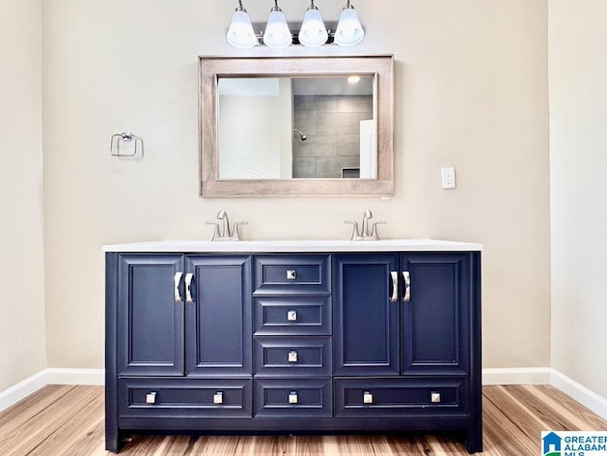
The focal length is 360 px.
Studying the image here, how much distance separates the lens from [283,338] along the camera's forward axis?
5.09 feet

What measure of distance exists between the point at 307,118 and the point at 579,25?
1479 mm

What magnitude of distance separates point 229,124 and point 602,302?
2120 mm

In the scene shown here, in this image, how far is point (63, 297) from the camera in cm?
213

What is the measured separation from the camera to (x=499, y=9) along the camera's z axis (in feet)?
6.78

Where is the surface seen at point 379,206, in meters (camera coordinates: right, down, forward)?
(0.44, -0.12, 2.07)

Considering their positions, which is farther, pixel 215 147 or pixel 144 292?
pixel 215 147

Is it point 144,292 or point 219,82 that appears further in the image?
point 219,82

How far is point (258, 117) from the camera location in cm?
207

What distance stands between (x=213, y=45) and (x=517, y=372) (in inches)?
101

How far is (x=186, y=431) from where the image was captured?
1.59 meters

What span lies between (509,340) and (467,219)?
737mm

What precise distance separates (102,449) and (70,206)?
4.30ft

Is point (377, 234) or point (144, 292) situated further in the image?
point (377, 234)

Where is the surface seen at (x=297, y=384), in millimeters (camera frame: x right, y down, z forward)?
(-25, 666, 1544)

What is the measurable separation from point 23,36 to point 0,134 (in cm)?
59

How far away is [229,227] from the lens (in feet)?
6.83

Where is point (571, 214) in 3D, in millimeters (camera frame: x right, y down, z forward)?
(1436, -70, 1938)

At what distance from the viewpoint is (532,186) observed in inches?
81.7

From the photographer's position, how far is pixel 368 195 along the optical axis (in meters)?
2.06

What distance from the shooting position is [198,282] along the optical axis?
5.14ft
